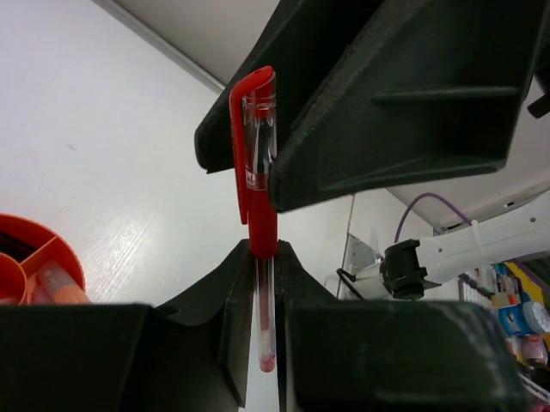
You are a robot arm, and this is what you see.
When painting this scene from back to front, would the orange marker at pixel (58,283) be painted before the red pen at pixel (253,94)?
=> yes
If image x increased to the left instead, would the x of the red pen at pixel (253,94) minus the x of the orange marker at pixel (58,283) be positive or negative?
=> negative
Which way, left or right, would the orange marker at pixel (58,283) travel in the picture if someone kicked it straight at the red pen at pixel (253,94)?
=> right
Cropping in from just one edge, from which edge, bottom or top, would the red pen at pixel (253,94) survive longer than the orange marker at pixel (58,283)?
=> bottom
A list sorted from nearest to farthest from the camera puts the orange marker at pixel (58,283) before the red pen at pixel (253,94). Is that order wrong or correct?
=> wrong
